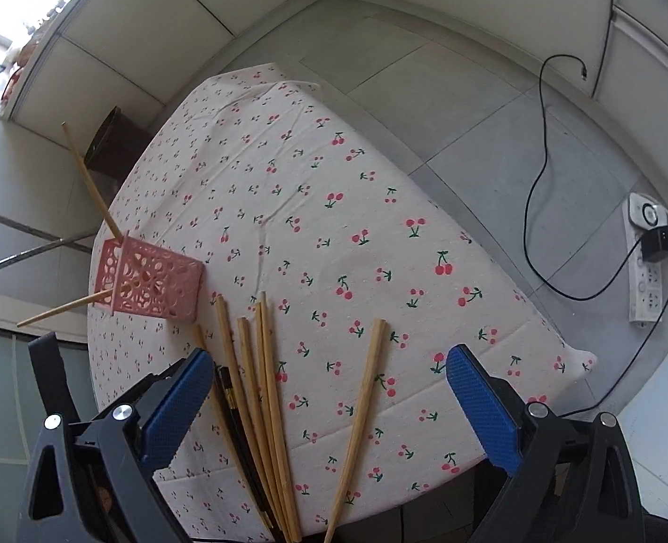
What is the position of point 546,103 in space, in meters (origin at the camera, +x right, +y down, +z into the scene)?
(0.439, -0.345, 0.400)

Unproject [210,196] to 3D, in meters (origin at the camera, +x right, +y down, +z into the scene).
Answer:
(-0.147, -0.090, 0.318)

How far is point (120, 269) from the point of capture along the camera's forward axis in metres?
0.201

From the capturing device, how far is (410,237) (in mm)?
205

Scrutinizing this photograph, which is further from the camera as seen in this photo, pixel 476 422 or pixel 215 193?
pixel 215 193

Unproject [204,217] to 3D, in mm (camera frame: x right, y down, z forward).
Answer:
(-152, -63, 314)

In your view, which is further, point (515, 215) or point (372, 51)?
point (372, 51)

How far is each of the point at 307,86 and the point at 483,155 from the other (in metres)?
0.326

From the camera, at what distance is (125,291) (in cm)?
20.8

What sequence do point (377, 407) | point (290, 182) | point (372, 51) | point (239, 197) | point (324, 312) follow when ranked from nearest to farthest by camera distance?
point (377, 407), point (324, 312), point (290, 182), point (239, 197), point (372, 51)

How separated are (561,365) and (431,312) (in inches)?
4.04

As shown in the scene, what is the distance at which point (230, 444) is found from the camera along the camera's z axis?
9.03 inches

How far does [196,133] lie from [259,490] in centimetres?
46.0

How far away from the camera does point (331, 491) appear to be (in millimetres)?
183

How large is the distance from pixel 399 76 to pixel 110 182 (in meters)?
1.152

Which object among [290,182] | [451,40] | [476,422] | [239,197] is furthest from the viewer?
[451,40]

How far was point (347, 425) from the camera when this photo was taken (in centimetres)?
19.3

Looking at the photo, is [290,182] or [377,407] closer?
[377,407]

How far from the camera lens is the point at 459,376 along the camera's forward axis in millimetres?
101

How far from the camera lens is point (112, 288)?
0.784 ft

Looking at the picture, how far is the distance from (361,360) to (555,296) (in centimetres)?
35.3

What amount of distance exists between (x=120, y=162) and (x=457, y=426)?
113.1cm

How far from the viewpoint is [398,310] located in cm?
19.8
